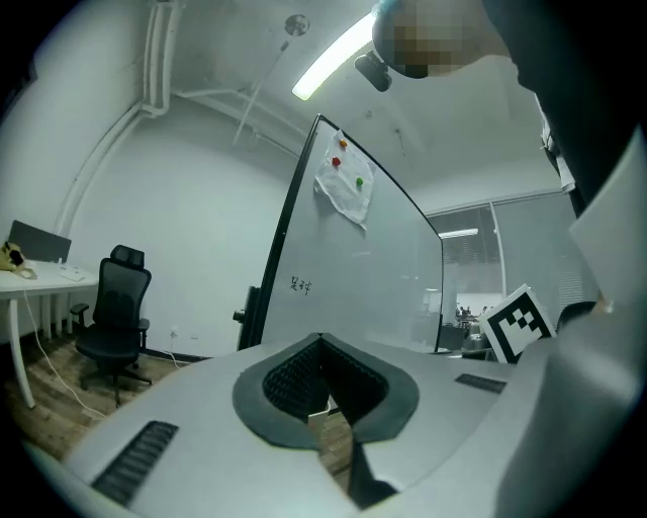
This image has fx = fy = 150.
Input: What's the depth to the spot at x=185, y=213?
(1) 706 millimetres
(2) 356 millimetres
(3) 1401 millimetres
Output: 3
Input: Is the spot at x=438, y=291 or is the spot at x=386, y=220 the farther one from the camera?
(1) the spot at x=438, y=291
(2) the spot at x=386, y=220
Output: 1
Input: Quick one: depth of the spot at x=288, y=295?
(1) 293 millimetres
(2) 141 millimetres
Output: 1
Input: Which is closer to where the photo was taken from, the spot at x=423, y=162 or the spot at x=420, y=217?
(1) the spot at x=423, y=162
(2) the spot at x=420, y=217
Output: 2
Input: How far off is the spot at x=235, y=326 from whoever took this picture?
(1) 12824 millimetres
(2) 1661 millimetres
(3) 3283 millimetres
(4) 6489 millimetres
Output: 2
